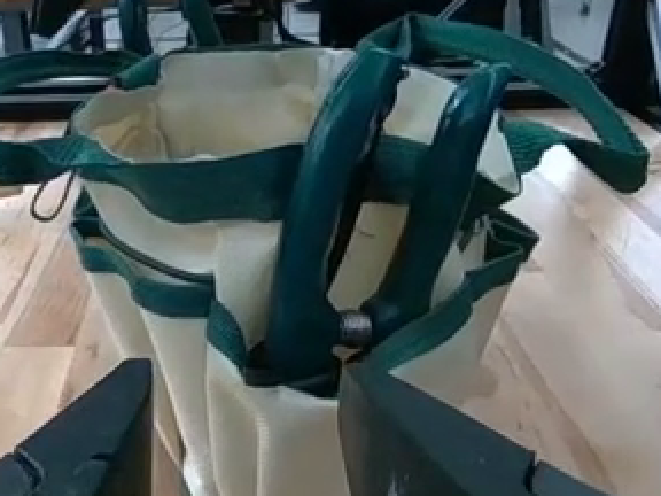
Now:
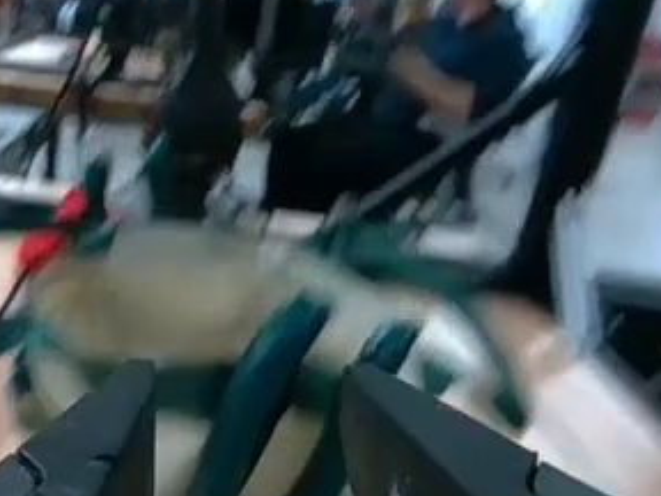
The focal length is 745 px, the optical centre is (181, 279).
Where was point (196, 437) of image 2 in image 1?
[267, 240]
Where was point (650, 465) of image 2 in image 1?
out of view
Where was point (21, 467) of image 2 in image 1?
on the gripper
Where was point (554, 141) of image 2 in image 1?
out of view
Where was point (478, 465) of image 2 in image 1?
on the gripper
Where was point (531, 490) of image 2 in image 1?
on the gripper
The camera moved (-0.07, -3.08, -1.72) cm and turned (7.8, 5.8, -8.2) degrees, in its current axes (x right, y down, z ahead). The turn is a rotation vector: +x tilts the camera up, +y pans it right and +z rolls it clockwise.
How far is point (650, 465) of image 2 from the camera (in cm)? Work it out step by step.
In image 1: out of view, so can't triangulate
Estimated depth ≈ 49.3 cm
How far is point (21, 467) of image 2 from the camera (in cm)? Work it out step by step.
In image 1: it moves with the camera, so can't triangulate
Estimated depth ≈ 7.2 cm
